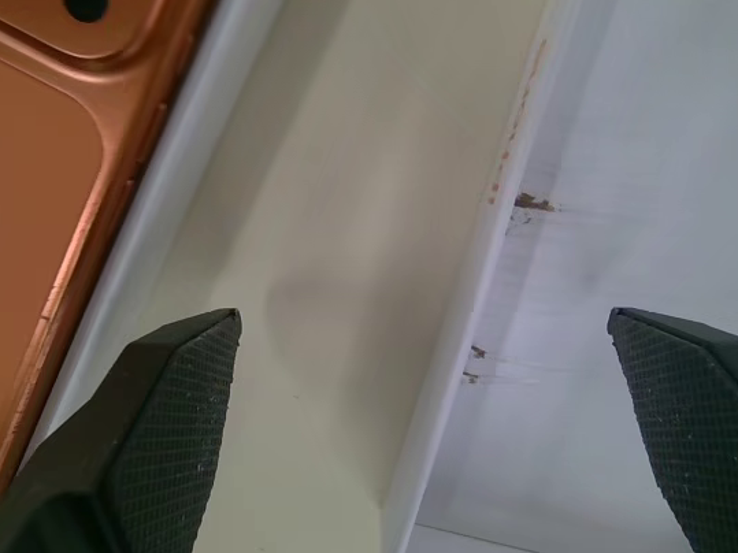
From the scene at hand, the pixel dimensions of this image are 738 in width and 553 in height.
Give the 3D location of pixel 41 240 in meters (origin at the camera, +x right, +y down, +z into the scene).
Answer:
(-0.053, -0.006, 0.088)

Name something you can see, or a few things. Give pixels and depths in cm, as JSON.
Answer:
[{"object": "lid", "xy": [662, 263], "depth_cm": 12.2}]

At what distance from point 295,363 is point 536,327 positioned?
2.16 inches

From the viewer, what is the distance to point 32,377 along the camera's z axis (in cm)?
8.9

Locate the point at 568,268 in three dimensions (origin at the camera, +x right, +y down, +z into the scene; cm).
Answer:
(4.5, -0.2, 12.1)

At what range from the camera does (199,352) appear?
3.16 inches

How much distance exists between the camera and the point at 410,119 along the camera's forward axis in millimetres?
114

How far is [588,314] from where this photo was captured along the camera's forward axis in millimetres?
122

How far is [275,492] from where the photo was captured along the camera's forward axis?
123 millimetres

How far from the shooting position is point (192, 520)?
0.075m

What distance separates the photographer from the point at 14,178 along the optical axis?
0.087 m

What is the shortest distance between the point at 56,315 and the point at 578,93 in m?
0.109

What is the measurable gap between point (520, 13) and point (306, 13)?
44 mm

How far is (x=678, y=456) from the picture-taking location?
0.256ft

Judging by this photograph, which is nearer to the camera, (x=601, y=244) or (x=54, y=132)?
(x=54, y=132)

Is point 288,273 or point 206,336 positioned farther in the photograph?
point 288,273

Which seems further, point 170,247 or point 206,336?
point 170,247

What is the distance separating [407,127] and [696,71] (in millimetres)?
63
